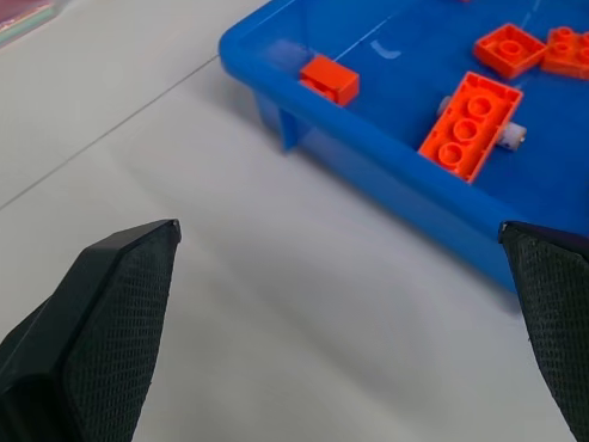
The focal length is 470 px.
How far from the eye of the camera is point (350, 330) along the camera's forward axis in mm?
209

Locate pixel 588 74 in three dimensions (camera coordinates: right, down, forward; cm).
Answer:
(17.2, -8.6, 26.6)

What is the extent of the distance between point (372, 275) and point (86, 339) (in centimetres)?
17.2

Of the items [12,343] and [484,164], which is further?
[484,164]

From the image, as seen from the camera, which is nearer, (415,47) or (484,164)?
(484,164)

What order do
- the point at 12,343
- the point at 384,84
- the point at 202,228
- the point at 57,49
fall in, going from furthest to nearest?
the point at 57,49, the point at 384,84, the point at 202,228, the point at 12,343

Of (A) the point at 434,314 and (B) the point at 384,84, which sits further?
(B) the point at 384,84

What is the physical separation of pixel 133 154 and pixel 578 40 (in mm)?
276

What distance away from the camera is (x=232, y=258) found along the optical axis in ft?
0.76

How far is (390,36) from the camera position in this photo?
301 mm

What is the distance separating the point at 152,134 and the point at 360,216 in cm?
13.5

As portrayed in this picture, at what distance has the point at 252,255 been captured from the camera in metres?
0.23

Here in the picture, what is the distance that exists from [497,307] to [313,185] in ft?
0.35

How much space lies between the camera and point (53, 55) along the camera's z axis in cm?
32.7

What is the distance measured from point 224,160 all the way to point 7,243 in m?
0.12

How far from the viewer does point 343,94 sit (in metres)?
0.26

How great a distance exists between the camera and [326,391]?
0.20 metres

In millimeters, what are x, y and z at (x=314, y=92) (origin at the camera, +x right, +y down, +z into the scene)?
(9, -57, 205)

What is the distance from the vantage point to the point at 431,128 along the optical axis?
0.847ft

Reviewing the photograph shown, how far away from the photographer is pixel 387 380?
0.20 meters

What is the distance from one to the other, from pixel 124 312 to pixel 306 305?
0.15 metres

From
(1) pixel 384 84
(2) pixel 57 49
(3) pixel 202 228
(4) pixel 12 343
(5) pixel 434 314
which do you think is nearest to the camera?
(4) pixel 12 343

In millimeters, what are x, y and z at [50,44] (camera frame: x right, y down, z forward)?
(-177, -128, 333)
